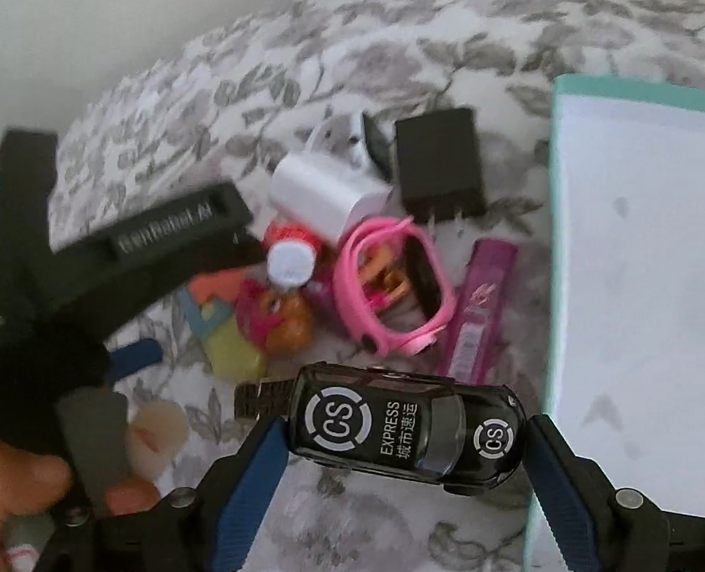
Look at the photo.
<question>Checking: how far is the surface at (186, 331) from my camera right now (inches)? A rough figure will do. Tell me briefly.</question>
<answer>Its depth is about 9 inches.</answer>
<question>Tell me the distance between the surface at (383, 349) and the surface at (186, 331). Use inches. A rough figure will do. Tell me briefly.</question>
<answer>I get 6 inches.</answer>
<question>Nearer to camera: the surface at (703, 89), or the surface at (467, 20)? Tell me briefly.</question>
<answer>The nearer one is the surface at (703, 89).</answer>
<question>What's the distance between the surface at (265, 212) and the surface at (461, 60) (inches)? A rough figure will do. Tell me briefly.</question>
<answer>About 7 inches, straight-line.</answer>
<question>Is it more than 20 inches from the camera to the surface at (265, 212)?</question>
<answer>nope</answer>
